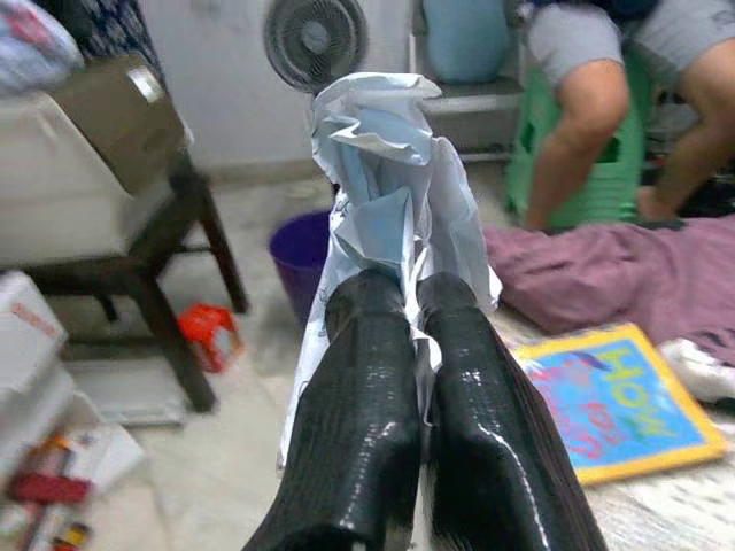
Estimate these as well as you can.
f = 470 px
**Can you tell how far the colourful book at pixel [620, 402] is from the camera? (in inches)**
Approximately 19.2in.

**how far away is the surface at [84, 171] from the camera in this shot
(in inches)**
29.2in, roughly.

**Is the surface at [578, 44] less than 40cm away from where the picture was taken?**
No

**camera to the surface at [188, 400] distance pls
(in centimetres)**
101.9cm, roughly.

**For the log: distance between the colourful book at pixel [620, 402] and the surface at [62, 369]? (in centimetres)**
roughly 93.5cm

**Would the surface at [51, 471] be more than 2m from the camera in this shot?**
No

